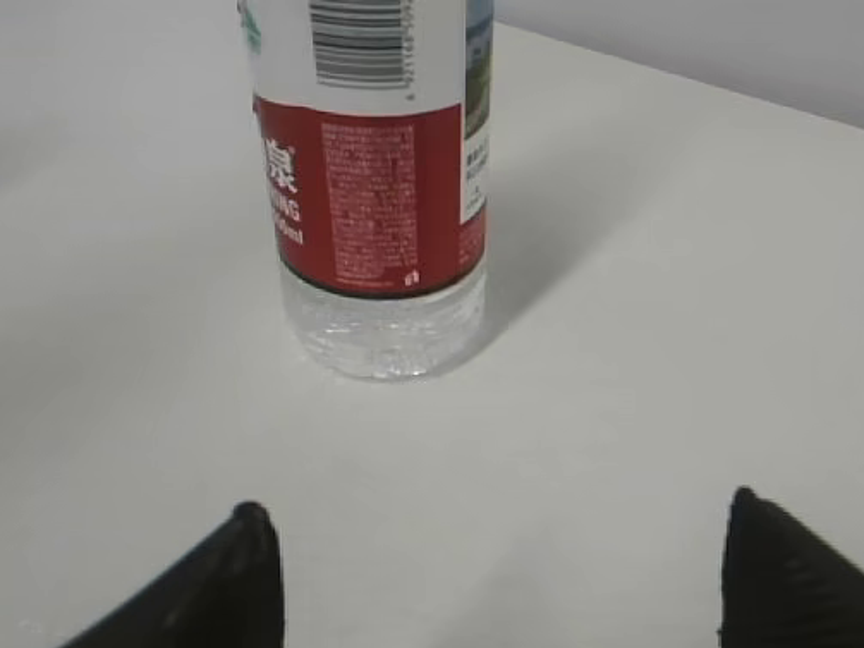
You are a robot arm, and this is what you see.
[INFO] finger alignment to the bottle at [373, 86] (centimeters): 3 to the left / 5 up
[INFO] the bottle at [373, 86] offset from the jaw tips along pointing direction (centimeters): 10
